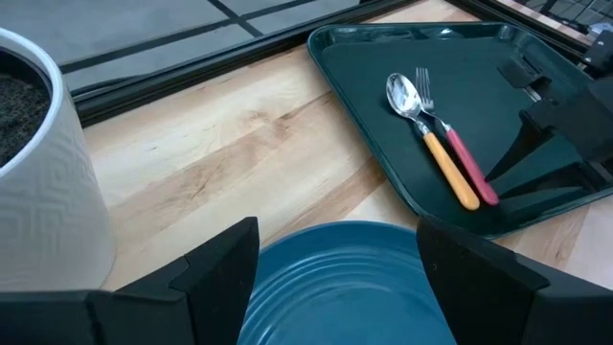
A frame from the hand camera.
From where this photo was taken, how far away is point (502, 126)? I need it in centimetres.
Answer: 41.4cm.
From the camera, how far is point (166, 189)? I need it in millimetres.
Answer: 275mm.
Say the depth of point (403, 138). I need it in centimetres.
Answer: 36.6cm.
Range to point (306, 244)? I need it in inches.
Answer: 9.5in.
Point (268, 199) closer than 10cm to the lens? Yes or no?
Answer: No.
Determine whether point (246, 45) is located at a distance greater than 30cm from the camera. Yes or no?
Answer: Yes.
